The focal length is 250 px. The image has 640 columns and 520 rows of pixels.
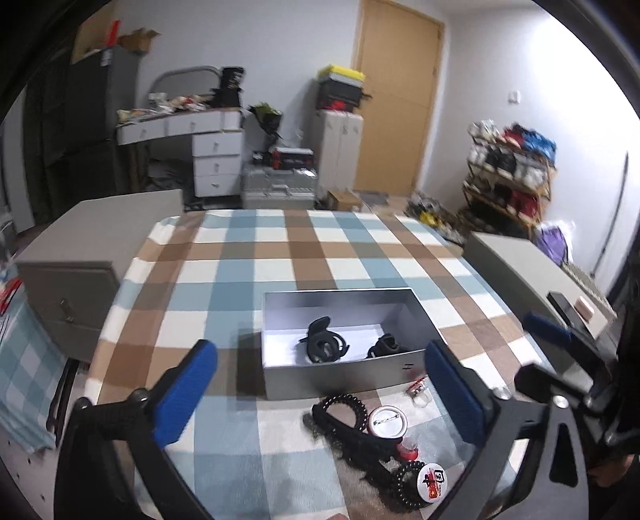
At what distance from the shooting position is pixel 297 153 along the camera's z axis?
1.35 metres

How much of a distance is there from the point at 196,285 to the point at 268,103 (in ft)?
6.32

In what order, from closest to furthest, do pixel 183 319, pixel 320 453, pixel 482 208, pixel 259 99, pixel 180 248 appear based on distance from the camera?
pixel 320 453, pixel 183 319, pixel 180 248, pixel 482 208, pixel 259 99

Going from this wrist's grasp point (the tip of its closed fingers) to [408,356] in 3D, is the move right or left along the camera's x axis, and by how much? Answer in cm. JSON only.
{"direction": "right", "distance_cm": 8.4}

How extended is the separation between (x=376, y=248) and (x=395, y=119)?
2.08 meters

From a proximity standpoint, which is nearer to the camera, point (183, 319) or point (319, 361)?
point (319, 361)

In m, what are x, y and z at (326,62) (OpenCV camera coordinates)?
(0.050, -1.762, 1.494)

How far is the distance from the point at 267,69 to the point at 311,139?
29.75 inches

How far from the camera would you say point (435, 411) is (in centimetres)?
21.9

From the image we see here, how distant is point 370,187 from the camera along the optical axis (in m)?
2.32

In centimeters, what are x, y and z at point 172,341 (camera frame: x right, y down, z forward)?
(-17.9, 8.2, 25.2)

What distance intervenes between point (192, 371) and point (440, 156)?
2.60m

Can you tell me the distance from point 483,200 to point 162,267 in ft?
5.86

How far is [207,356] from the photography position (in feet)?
0.32

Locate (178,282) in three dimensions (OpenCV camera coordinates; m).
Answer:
(-0.221, 0.014, 0.339)

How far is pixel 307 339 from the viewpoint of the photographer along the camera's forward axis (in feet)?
0.92

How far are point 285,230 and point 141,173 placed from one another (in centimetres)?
181.6

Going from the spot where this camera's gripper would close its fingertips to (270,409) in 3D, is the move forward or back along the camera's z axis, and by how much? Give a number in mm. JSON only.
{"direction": "forward", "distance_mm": 80}

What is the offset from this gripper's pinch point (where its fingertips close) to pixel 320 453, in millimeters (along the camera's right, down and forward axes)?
(0, 126, 49)

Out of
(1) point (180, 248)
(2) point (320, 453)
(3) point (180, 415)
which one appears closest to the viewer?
(3) point (180, 415)

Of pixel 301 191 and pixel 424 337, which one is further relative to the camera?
pixel 301 191

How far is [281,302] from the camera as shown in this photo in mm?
265

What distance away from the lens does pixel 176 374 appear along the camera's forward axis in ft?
0.25

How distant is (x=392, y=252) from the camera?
0.49 m

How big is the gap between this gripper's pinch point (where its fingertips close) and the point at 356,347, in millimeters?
170

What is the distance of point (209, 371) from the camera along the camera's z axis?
97 mm

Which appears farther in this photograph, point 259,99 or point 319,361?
point 259,99
